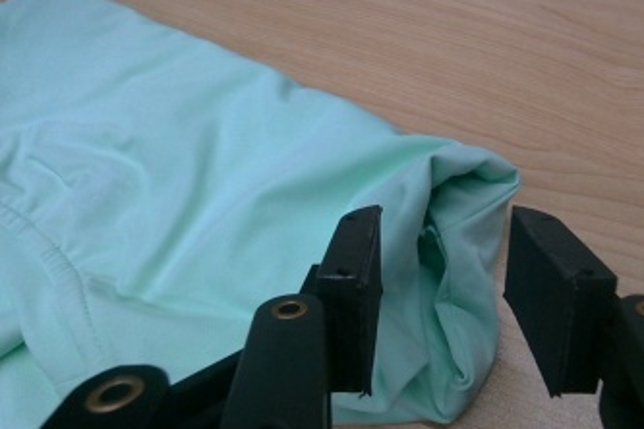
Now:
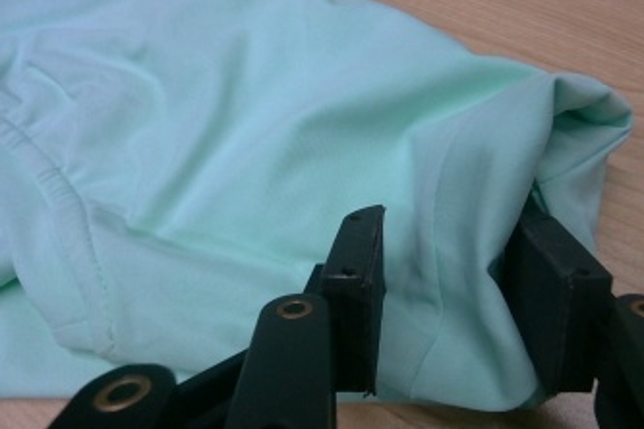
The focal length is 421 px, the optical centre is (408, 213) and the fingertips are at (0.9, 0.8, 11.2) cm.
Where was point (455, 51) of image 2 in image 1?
[383, 132]
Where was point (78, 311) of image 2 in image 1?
[77, 369]
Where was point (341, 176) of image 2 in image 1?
[299, 237]
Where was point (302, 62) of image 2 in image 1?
[263, 146]
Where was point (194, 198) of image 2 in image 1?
[173, 264]
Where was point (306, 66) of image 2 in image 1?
[266, 149]
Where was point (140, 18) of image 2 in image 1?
[123, 111]
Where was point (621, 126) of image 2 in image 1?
[511, 182]
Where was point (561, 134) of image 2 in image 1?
[459, 191]
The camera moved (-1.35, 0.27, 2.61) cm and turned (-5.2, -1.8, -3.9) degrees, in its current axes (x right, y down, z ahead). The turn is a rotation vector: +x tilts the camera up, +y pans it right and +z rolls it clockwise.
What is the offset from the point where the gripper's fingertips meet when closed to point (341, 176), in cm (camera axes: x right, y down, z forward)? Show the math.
Same point in image 1: (299, 237)
Lens distortion: small
Without the rotation = (299, 237) rotated by (5.2, 1.8, 3.9) degrees = (313, 192)
Parallax in x = 313 - 341 = -28 px
Pixels from centre = 313 - 408 = -95 px
Depth = (focal length · move right - pixels from centre · move ahead) / parallax = (421 · (-1.35) - (-95) · 2.61) / (-28) = (-568.35 - (-247.95)) / (-28) = -320.4 / (-28) = 11.4 cm
Right of the camera = (x - centre x) · depth / focal length = (341 - 408) · 11.4 / 421 = -1.8 cm
Down from the camera = (y - centre y) · depth / focal length = (176 - 213) · 11.4 / 421 = -1.0 cm
From the fingertips = (right, down, depth) - fingertips = (-1.8, -1.0, 11.4) - (0.9, 0.8, 11.2) = (-2.7, -1.8, 0.2) cm
Between the fingers? maybe
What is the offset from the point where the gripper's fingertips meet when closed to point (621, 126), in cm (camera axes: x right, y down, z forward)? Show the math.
Same point in image 1: (511, 182)
Lens distortion: small
Without the rotation = (511, 182) rotated by (5.2, 1.8, 3.9) degrees = (529, 151)
Parallax in x = 529 - 621 = -92 px
Pixels from centre = 529 - 408 = 121 px
Depth = (focal length · move right - pixels from centre · move ahead) / parallax = (421 · (-1.35) - 121 · 2.61) / (-92) = (-568.35 - 315.81) / (-92) = -884.16 / (-92) = 9.6 cm
Right of the camera = (x - centre x) · depth / focal length = (621 - 408) · 9.6 / 421 = 4.9 cm
Down from the camera = (y - centre y) · depth / focal length = (126 - 213) · 9.6 / 421 = -2.0 cm
From the fingertips = (right, down, depth) - fingertips = (4.9, -2.0, 9.6) - (0.9, 0.8, 11.2) = (4.0, -2.8, -1.6) cm
Between the fingers? no
